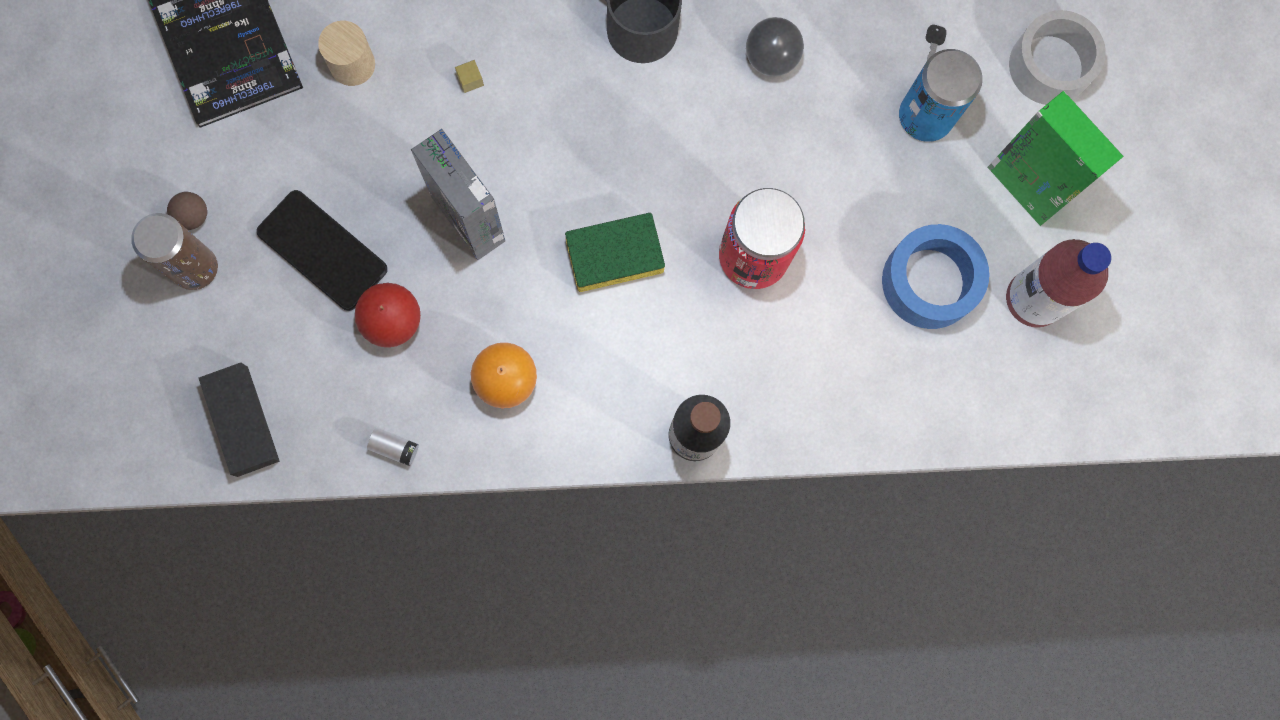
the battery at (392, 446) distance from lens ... 1.43 metres.
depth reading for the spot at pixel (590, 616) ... 2.30 metres.
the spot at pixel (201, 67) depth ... 1.52 metres.
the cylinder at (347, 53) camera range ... 1.47 metres.
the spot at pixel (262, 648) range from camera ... 2.27 metres.
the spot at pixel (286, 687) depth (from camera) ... 2.26 metres.
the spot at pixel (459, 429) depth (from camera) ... 1.46 metres.
